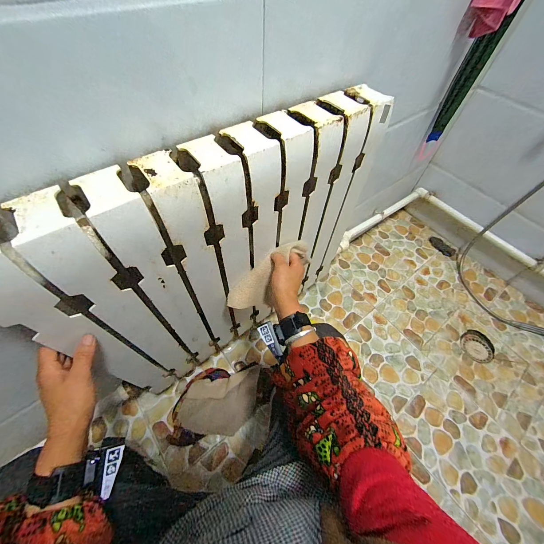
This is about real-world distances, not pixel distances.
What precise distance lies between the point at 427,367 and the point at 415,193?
76.3cm

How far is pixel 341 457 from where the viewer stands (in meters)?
0.30

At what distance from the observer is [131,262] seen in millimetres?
338

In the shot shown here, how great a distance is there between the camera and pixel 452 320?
1006mm

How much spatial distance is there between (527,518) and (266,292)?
0.99m

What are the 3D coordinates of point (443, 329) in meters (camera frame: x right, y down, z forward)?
(0.671, 0.224, 0.984)

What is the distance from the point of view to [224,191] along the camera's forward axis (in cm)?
35.6

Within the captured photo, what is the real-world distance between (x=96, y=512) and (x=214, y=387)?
0.49 metres

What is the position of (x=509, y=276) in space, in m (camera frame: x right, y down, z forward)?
(1.012, 0.020, 1.076)

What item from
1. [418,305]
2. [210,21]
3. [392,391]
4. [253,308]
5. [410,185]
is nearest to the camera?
[210,21]

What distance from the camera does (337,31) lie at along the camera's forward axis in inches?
16.47

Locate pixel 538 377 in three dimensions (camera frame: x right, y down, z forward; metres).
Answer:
(0.959, 0.381, 0.907)

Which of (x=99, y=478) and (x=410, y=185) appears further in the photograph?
(x=410, y=185)

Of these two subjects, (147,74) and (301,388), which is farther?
(301,388)

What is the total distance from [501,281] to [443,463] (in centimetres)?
77.6

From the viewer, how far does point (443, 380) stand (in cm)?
88.8

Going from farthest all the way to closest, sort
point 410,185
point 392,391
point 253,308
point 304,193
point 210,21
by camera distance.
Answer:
1. point 410,185
2. point 392,391
3. point 253,308
4. point 304,193
5. point 210,21

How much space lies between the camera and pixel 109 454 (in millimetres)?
348

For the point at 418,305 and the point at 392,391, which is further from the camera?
the point at 418,305

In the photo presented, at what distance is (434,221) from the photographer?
1223mm

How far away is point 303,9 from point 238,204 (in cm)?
28.6

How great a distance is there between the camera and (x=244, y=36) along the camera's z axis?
0.33 m

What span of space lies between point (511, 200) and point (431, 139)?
394mm
